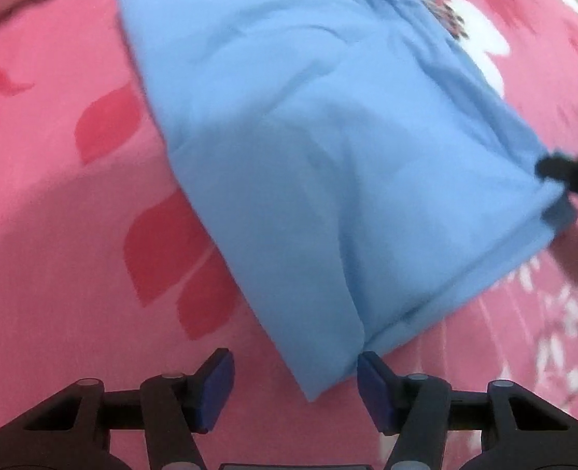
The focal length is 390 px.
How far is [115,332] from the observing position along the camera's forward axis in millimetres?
163

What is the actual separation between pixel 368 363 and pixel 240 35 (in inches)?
8.54

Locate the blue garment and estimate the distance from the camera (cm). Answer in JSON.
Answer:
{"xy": [336, 145], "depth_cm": 21.4}

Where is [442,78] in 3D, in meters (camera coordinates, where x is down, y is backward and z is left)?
(-0.119, -0.257, -0.113)

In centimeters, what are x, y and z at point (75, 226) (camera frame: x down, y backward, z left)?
(-0.6, -17.8, 10.9)

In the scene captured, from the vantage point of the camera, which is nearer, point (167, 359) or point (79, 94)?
point (167, 359)

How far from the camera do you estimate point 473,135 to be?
24.7 centimetres

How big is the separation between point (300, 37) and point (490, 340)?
0.227 meters

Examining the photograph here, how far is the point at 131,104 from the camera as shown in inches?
8.33

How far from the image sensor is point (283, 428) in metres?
0.159

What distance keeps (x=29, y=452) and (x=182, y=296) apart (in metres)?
0.121

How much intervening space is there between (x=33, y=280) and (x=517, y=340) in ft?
0.884

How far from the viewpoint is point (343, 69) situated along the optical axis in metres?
0.239

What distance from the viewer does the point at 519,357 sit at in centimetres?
19.0

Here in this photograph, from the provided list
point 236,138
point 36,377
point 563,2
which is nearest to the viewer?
point 36,377

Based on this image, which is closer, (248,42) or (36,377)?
(36,377)

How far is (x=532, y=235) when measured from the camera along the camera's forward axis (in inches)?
8.75

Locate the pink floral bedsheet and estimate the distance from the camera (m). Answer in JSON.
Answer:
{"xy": [10, 238], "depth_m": 0.168}

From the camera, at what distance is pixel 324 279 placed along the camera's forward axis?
0.184 meters
